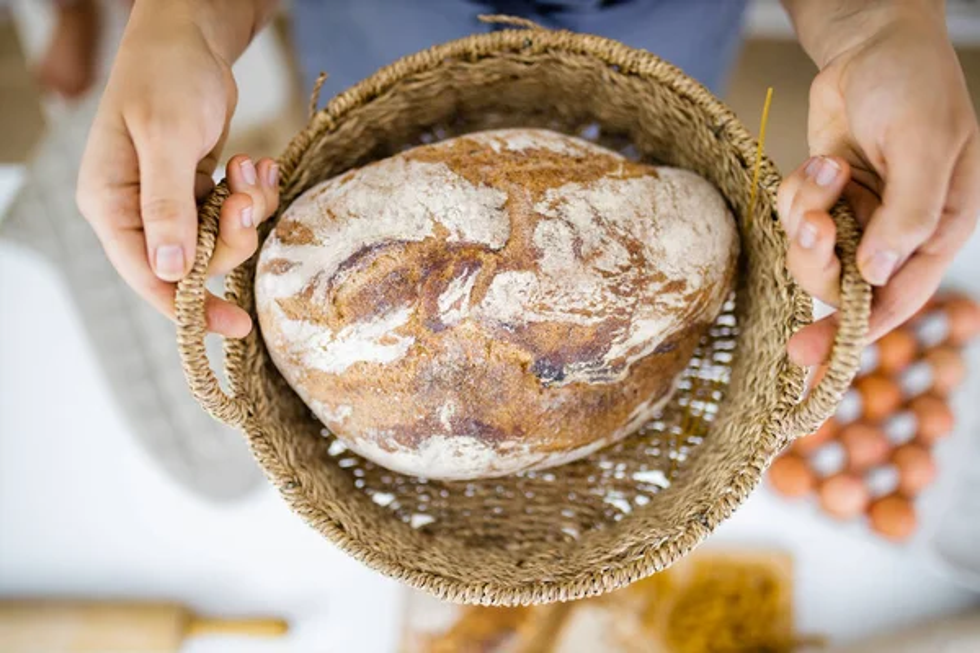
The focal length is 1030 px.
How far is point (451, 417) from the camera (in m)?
0.496
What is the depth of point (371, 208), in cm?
49.3
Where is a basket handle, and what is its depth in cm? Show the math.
Location: (198, 319)
Opposite edges: (211, 191), (214, 417)
Size in the image = sqrt((214 - 211)**2 + (417 - 191)**2) = 226 px
Actual size ~ 9.5 cm
Depth = focal length * actual size / size in the image = 1030 * 9.5 / 226 = 43.3 cm
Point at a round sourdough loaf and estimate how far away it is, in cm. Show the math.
Location: (494, 299)
Opposite edges: (262, 332), (735, 263)
Size in the image = sqrt((735 - 262)**2 + (332 - 263)**2) = 478 px
Actual size ~ 23.0 cm
Depth = focal length * actual size / size in the image = 1030 * 23.0 / 478 = 49.6 cm
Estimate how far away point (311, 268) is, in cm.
48.9
